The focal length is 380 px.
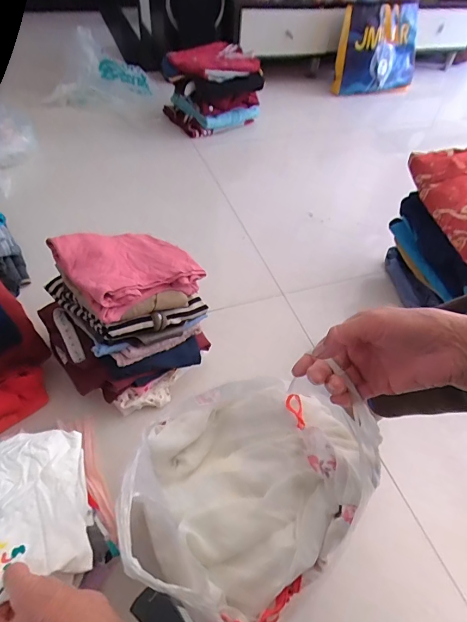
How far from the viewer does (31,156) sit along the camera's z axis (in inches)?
68.99

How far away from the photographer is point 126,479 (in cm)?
33.7

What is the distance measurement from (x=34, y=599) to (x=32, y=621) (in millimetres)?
15

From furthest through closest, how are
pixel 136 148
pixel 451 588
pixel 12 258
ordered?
pixel 136 148 > pixel 12 258 > pixel 451 588

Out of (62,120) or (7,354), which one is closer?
(7,354)

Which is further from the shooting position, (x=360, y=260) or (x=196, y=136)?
(x=196, y=136)

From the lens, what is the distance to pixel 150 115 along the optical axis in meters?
1.623

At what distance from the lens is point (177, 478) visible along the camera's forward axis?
472 millimetres

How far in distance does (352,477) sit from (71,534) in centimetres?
31.8

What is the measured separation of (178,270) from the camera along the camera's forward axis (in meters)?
0.645

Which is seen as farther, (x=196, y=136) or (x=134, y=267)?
(x=196, y=136)

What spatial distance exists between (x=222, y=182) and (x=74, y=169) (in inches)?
34.15

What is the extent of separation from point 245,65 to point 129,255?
123.7cm

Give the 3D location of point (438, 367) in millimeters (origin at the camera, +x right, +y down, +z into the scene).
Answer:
(160, 44, 299)

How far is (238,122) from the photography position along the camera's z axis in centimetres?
158.4

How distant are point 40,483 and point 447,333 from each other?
491 millimetres

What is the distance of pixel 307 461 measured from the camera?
1.495 ft

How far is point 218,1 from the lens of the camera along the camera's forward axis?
1.791 m

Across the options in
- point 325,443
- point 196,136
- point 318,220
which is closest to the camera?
point 325,443

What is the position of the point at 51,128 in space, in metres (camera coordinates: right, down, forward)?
(-0.805, -0.813, 1.701)

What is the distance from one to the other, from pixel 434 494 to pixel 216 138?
1.418 metres

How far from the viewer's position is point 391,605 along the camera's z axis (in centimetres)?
56.3

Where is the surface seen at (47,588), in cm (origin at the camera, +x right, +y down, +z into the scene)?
(-16.6, 24.6, 34.1)
